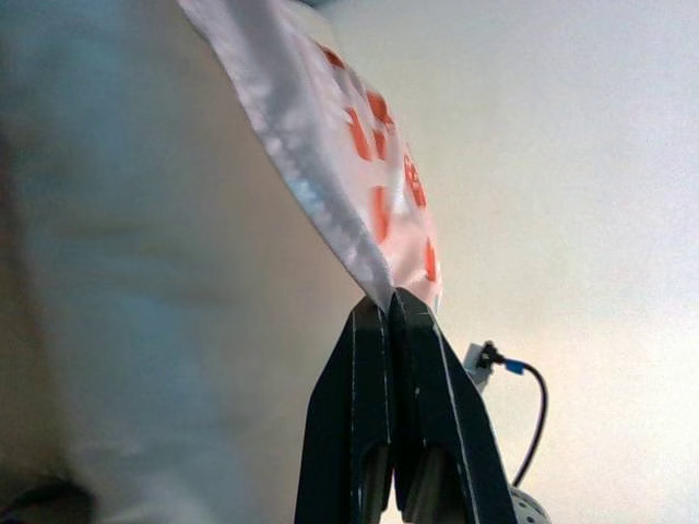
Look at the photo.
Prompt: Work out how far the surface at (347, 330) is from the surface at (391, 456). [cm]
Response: 2.5

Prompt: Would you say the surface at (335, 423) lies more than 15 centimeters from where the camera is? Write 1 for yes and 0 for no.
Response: 0

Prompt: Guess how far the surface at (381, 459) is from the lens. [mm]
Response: 66

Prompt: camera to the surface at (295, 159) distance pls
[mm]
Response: 97

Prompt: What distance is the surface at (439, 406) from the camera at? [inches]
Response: 2.7

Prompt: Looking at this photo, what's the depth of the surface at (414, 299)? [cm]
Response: 9.0

